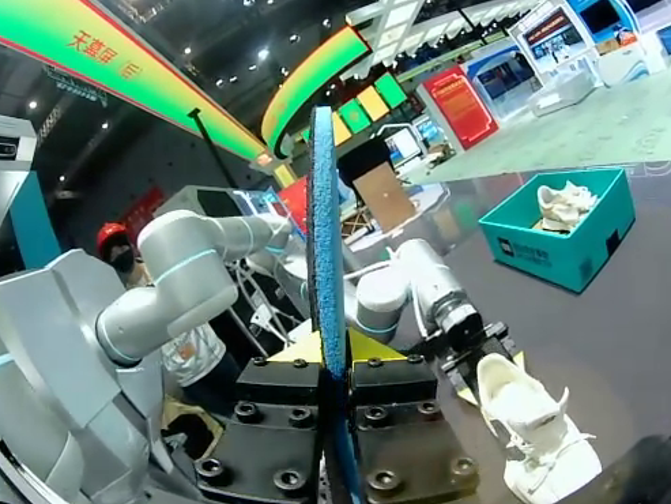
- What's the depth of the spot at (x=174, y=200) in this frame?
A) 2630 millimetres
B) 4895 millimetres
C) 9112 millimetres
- B)
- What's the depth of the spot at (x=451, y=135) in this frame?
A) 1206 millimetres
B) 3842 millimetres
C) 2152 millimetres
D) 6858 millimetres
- D)
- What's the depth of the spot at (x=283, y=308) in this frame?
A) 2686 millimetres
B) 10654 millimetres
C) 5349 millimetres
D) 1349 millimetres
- A)
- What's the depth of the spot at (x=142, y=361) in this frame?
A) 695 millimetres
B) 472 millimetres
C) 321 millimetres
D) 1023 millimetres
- B)
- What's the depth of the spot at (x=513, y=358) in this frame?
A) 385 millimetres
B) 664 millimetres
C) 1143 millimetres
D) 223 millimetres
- A)
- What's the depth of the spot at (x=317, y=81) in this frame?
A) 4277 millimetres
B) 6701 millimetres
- B)
